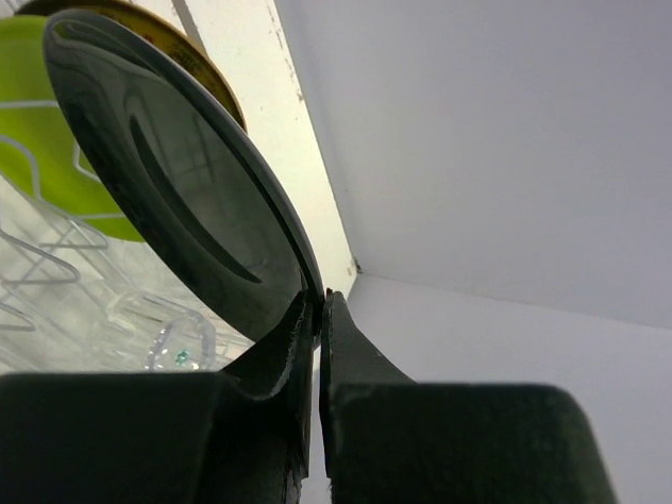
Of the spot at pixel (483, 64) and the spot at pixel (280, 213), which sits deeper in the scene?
spot at pixel (483, 64)

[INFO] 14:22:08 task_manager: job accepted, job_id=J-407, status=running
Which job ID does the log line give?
The job ID in the log line is J-407.

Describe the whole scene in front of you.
Your black gripper fingers are at the edge of a dark grey plate, which is tilted in front of the camera. Behind it are a lime-green plate and a brownish-yellow one, along with white wire prongs and a clear cup. Plain pale walls fill the right side of the view.

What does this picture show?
It shows a black gripper holding a dark plate above a white wire rack with other colourful plates and a clear cup, next to a pale wall.

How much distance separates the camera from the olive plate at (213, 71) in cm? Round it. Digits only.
24

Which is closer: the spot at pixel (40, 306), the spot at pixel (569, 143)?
spot at pixel (40, 306)

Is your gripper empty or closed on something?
It is closed on the edge of a dark grey plate.

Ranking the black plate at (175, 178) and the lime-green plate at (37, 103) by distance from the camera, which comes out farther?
lime-green plate

